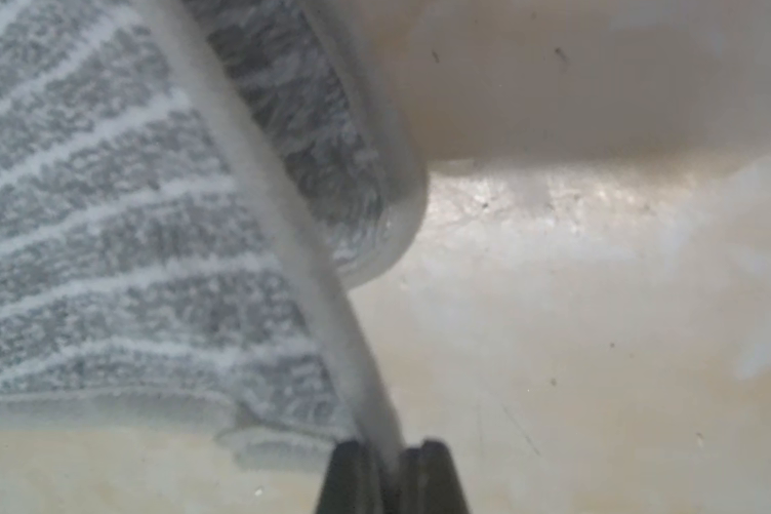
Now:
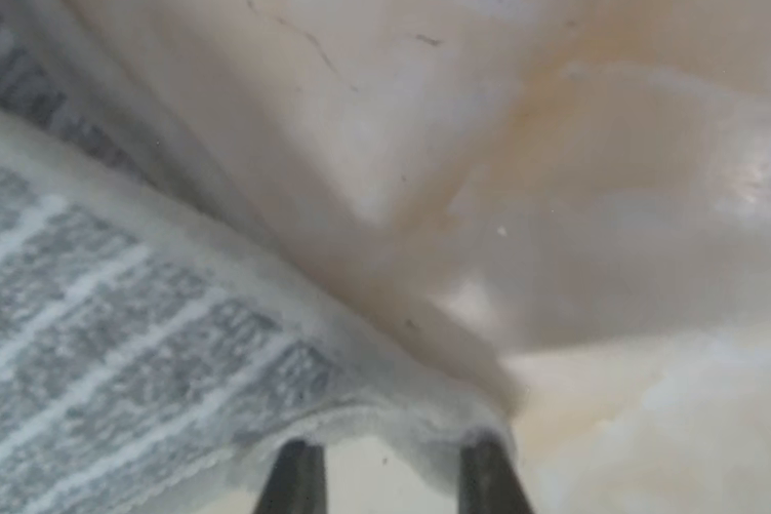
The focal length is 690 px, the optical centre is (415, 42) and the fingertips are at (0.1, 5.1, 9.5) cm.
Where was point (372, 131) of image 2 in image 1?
out of view
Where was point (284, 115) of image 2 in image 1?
out of view
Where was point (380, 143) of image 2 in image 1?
out of view
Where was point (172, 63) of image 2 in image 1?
out of view
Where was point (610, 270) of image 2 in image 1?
[769, 0]
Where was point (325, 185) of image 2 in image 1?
out of view
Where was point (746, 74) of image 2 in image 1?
out of view
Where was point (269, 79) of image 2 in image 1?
out of view
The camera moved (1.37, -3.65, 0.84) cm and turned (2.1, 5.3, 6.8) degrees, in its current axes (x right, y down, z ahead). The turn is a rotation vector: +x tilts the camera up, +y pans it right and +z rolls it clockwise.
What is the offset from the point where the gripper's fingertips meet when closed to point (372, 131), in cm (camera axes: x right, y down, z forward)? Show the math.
Match in image 1: out of view, so can't triangulate
Depth ≈ 9.5 cm
Right of the camera = (x - centre x) × depth / focal length = (372 - 415) × 9.5 / 690 = -0.6 cm
Down from the camera = (y - centre y) × depth / focal length = (131 - 42) × 9.5 / 690 = 1.2 cm
Offset = (right, down, depth) - fingertips = (-0.6, 1.2, 9.5) - (0.1, 5.1, 9.5) = (-0.7, -3.9, 0.0) cm
Between the fingers? no
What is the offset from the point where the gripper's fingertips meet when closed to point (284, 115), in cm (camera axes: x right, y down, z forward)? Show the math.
Match in image 1: out of view, so can't triangulate
Depth ≈ 9.7 cm
Right of the camera = (x - centre x) × depth / focal length = (284 - 415) × 9.7 / 690 = -1.8 cm
Down from the camera = (y - centre y) × depth / focal length = (115 - 42) × 9.7 / 690 = 1.0 cm
Offset = (right, down, depth) - fingertips = (-1.8, 1.0, 9.7) - (0.1, 5.1, 9.5) = (-1.9, -4.1, 0.2) cm
Between the fingers? no
